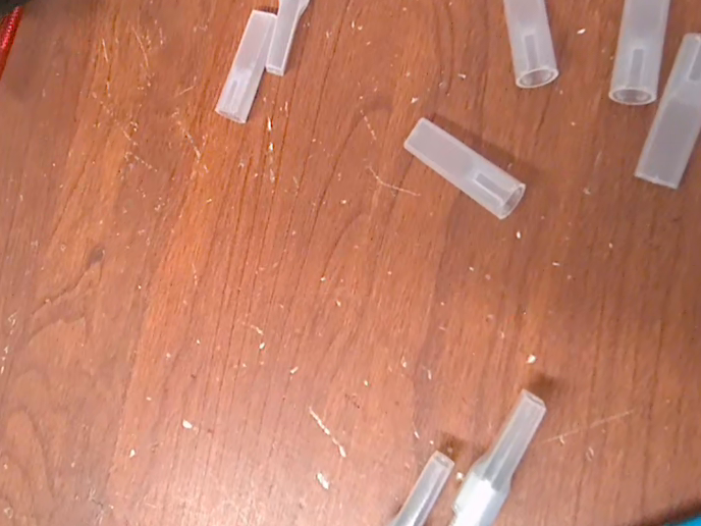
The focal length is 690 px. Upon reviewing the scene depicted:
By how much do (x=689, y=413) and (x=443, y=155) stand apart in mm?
99

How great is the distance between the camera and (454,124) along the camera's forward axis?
23.6cm

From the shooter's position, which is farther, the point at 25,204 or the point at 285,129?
the point at 25,204

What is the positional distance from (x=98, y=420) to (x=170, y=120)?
118 mm

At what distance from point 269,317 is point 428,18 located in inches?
4.51

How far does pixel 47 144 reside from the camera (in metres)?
0.29

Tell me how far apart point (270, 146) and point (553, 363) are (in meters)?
0.12

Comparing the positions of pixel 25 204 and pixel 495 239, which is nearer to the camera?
pixel 495 239

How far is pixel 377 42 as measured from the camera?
9.68 inches

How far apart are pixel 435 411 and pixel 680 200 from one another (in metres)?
0.10

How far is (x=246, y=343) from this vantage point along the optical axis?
0.26 meters

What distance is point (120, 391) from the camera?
0.27 meters

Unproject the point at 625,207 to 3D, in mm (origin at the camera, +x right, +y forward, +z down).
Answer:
(81, 219, -17)

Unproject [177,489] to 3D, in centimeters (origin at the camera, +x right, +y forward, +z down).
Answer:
(-6.8, 26.2, 8.0)

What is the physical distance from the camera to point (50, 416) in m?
0.28

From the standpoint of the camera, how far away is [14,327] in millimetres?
293

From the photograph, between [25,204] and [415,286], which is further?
[25,204]

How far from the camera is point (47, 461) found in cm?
28.3

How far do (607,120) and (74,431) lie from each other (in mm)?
229

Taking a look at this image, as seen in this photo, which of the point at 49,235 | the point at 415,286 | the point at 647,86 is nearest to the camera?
the point at 647,86

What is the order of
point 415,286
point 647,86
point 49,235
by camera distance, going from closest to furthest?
point 647,86 → point 415,286 → point 49,235

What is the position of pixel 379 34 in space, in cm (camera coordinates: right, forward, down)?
(0.9, 24.6, -7.8)

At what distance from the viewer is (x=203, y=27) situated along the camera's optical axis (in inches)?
10.61
